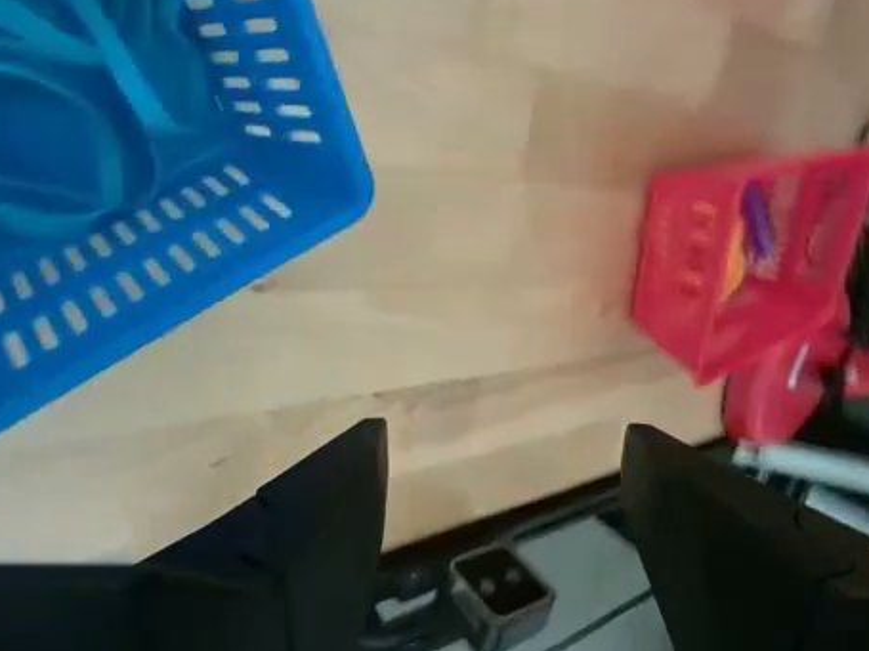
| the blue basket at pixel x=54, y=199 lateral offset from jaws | Left by 0.120 meters |
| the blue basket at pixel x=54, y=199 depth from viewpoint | 0.174 meters |
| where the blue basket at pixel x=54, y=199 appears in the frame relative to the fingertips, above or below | Above |
